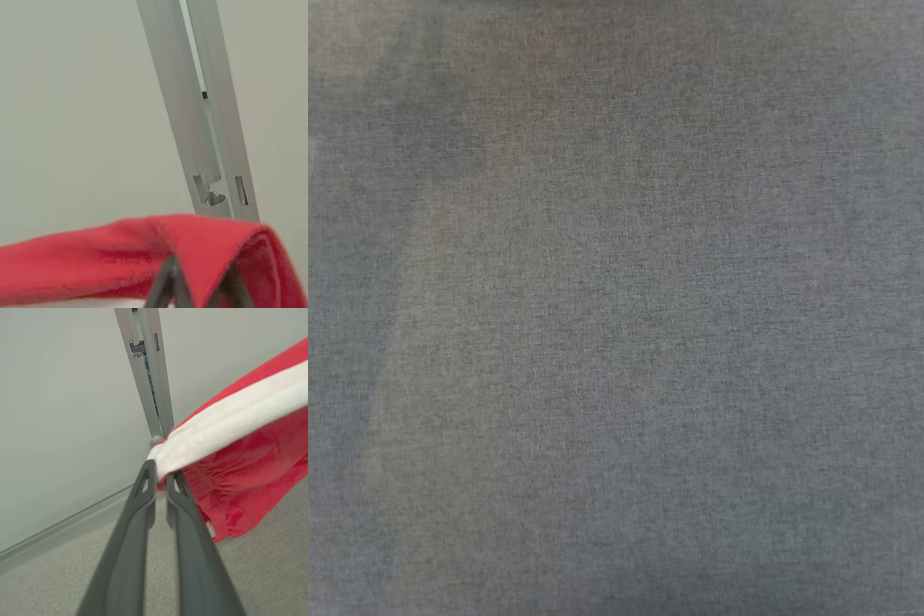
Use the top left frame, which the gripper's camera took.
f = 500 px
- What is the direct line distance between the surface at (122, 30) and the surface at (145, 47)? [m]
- 0.029 metres
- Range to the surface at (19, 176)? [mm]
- 654 millimetres
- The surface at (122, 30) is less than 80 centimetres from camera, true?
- yes
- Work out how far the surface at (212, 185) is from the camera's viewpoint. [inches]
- 21.1 inches
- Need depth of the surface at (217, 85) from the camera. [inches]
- 19.5 inches
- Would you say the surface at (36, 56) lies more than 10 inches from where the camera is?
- yes
